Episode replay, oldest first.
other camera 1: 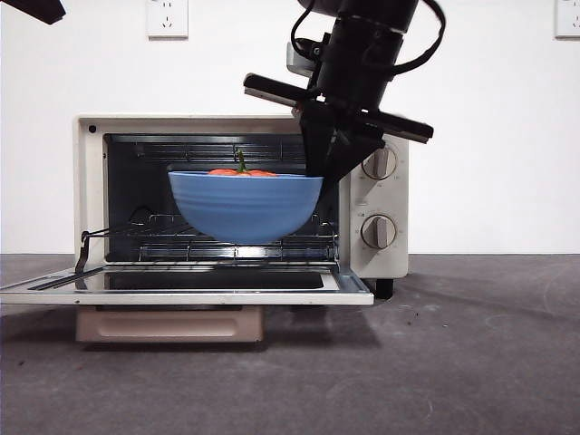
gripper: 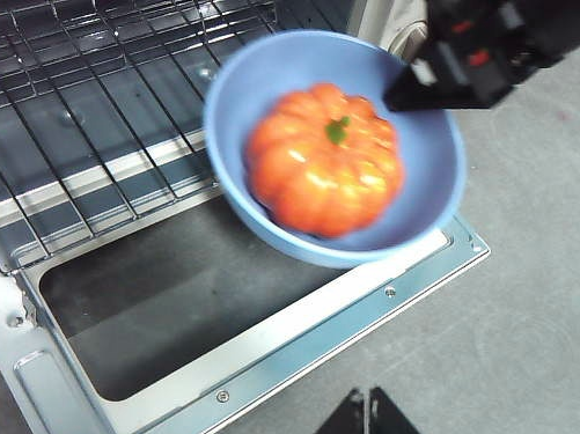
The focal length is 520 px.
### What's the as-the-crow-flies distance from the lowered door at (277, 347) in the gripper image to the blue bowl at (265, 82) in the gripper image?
around 15.5 cm

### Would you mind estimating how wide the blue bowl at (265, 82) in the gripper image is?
around 13.9 cm

